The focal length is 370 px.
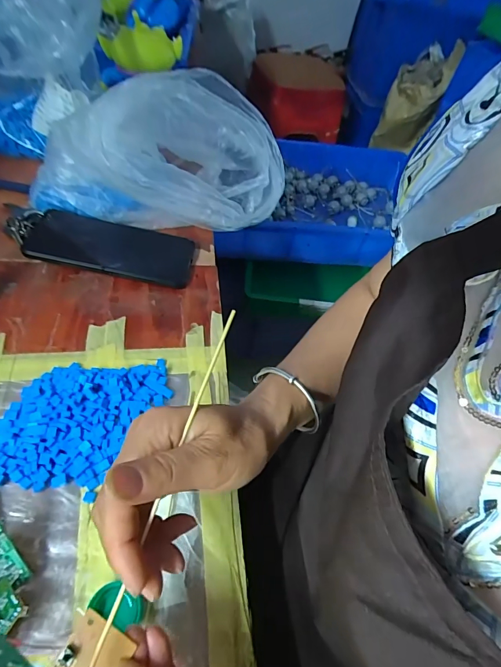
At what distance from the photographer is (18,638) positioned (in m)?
0.228

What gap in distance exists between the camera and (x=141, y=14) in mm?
851

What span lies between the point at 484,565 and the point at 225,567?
16.9 cm

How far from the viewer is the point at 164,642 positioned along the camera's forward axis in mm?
190

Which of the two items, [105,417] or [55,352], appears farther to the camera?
[55,352]

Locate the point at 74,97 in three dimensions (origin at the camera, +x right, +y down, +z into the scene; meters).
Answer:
(-0.230, -0.309, 0.487)

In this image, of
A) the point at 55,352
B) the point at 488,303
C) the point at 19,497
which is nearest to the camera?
the point at 488,303

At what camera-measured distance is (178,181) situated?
433mm

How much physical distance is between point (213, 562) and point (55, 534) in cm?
11.3

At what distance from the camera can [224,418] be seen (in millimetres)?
206

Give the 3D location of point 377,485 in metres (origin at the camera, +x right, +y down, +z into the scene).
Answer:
(0.048, 0.058, 0.142)

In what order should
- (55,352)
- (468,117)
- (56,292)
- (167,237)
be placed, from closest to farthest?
1. (468,117)
2. (55,352)
3. (56,292)
4. (167,237)

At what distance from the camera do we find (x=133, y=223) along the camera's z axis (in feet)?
1.551

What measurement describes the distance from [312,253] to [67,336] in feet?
2.343

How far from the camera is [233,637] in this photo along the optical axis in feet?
0.782

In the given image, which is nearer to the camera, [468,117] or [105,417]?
[468,117]

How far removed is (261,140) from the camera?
49.1 centimetres

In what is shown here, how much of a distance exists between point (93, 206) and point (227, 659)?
45.3 centimetres

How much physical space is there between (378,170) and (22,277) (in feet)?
3.810

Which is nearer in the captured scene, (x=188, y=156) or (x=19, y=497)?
(x=19, y=497)

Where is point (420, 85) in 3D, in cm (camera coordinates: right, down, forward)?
(74.7, -108.7, 163.4)

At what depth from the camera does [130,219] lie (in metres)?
0.469

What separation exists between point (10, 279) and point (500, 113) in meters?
0.447
